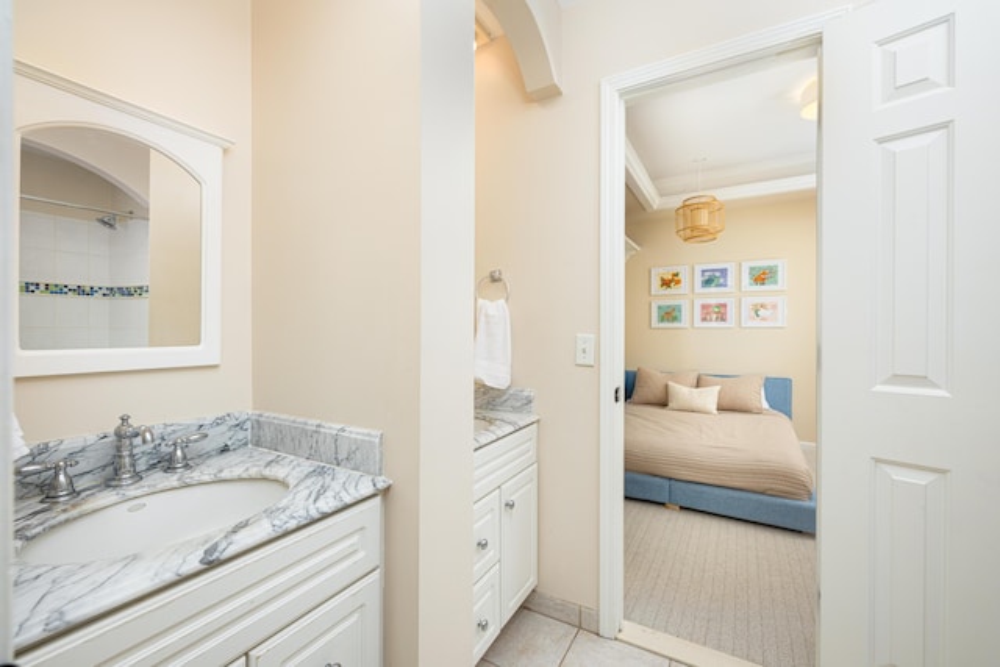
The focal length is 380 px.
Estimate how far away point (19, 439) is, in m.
0.699
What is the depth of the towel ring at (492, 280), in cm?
182.0
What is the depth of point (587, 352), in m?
1.621
